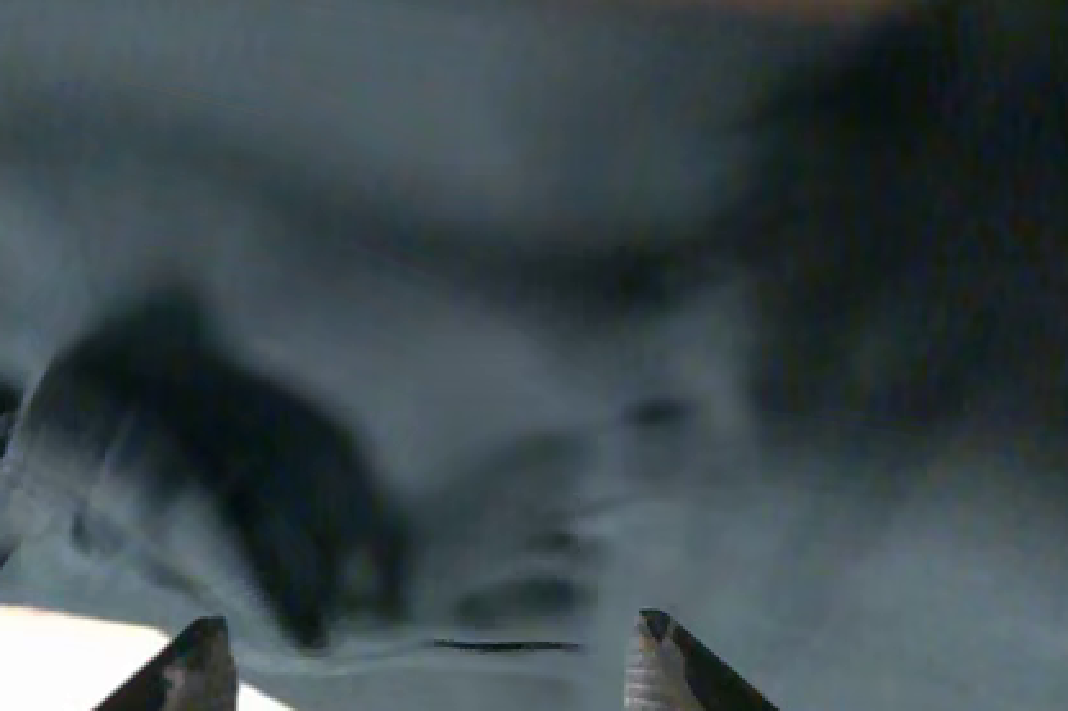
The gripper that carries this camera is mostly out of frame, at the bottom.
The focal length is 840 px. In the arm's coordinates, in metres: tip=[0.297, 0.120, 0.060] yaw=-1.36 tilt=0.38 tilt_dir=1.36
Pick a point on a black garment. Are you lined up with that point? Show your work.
Black garment: pixel (209, 275)
Going straight down, the gripper lands at: (546, 479)
Error right in the image: about -0.066 m
Error up in the image: about 0.034 m
Image right, in the arm's axes = (cos(yaw), sin(yaw)) = (cos(-1.36), sin(-1.36)) = (0.209, -0.978)
Image up, in the arm's axes = (-sin(yaw), cos(yaw)) = (0.978, 0.209)
Move = error right * image right + error up * image up = -0.066 * (0.209, -0.978) + 0.034 * (0.978, 0.209) = (0.019, 0.072) m
New position = tip + move = (0.297, 0.120) + (0.019, 0.072) = (0.316, 0.192) m
Distance to move = sqrt(0.019^2 + 0.072^2) = 0.074 m
Lined up (within 0.02 m)? 0.074 >= 0.02, so no
